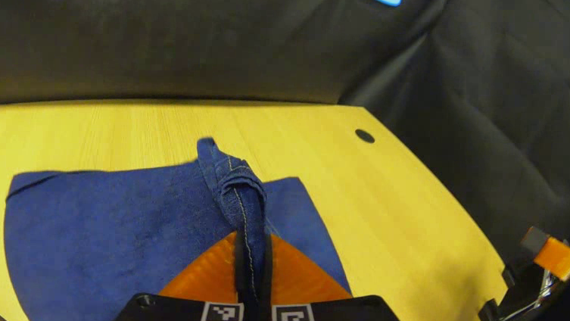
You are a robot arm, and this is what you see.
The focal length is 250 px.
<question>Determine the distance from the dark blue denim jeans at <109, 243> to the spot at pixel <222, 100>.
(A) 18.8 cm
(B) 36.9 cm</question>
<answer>B</answer>
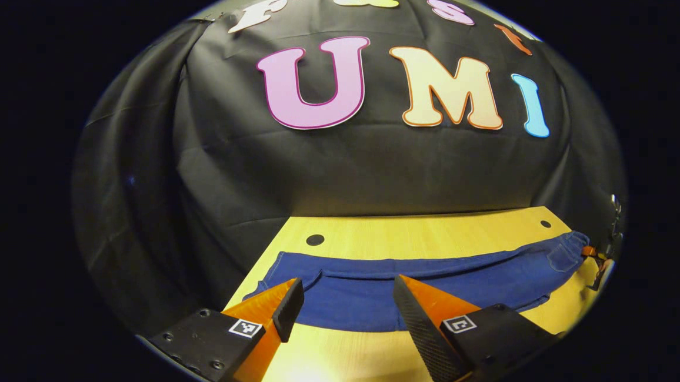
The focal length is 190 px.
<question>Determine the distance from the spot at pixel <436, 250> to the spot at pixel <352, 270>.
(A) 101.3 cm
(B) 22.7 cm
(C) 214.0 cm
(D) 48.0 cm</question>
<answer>B</answer>
